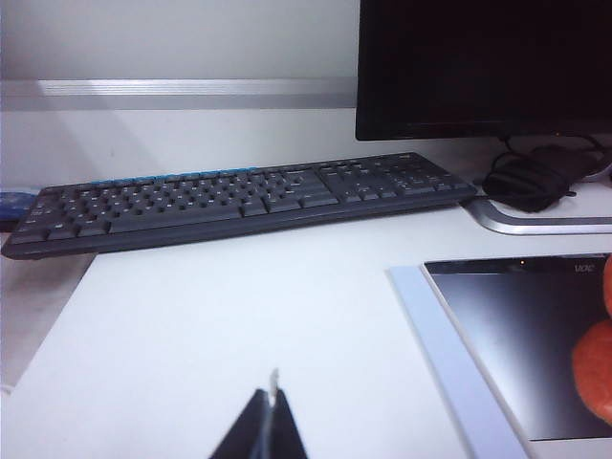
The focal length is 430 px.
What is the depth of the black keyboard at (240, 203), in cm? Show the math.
Actual size: about 42.9 cm
Edge pixels: (18, 225), (463, 181)
Size in pixels = sqrt((463 - 18)^2 + (225 - 181)^2) = 447 px
Depth = focal length * actual size / size in pixels = 430 * 42.9 / 447 = 41.3 cm
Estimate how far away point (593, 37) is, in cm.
37.6
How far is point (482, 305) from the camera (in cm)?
31.2
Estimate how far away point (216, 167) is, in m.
0.556
